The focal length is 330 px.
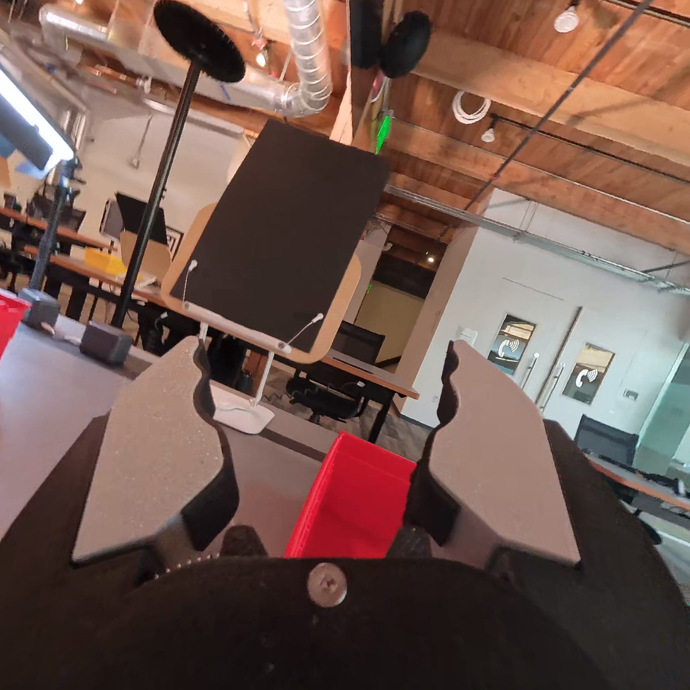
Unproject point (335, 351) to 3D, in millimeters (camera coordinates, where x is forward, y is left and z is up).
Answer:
(2478, 83, -49)

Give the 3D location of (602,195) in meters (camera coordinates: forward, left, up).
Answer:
(4.053, -2.919, 1.708)

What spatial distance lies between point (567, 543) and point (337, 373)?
6.092 ft

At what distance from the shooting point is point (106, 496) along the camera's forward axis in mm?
62

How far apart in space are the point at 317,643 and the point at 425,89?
14.478ft

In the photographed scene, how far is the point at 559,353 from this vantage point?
4770mm

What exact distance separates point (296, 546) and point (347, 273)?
0.506 m

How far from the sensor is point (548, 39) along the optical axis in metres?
2.634

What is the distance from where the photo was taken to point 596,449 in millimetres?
2637

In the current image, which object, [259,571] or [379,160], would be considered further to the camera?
[379,160]

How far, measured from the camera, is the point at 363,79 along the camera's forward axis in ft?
7.898

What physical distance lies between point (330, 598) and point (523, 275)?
5.372 metres

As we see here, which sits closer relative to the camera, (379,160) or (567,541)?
(567,541)

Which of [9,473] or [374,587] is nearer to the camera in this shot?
[374,587]

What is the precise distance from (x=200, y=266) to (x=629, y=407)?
596.4cm

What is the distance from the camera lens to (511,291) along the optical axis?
4.770 m

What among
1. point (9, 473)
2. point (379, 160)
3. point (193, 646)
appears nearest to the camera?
point (193, 646)

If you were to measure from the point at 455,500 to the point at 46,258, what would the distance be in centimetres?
115.2

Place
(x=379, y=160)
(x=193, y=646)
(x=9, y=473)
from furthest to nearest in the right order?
(x=379, y=160), (x=9, y=473), (x=193, y=646)

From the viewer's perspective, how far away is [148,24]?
3117mm

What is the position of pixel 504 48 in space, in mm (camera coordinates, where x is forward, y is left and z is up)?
(2818, -1257, 2358)

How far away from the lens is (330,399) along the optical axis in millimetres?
2052

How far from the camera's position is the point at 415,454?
343.4 cm
